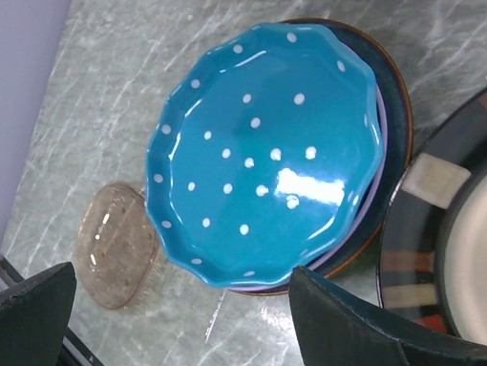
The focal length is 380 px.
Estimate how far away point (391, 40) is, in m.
0.29
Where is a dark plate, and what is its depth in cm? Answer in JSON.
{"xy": [449, 162], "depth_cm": 20.2}
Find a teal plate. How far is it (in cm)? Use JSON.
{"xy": [264, 152], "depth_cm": 27.9}
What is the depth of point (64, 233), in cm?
56.4
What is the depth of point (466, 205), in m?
0.20
